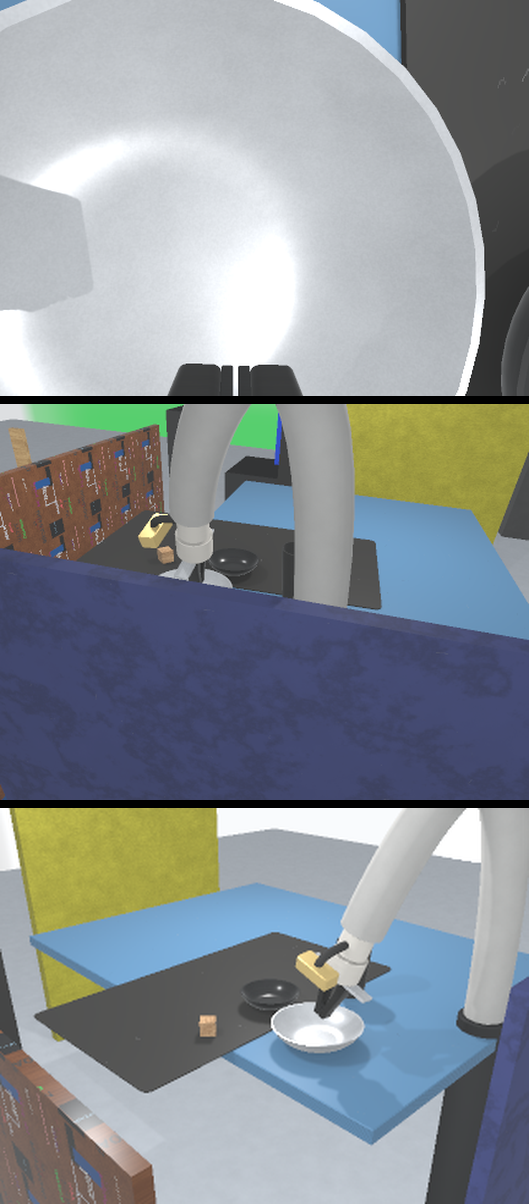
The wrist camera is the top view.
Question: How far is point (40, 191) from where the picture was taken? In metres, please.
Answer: 0.124 m

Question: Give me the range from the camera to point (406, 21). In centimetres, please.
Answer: 16.4 cm

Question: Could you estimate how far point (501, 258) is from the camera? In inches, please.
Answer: 7.5 in

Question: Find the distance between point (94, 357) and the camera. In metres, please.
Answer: 0.136 m

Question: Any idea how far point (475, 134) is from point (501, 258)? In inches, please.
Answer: 1.8 in

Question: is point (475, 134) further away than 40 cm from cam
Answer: no

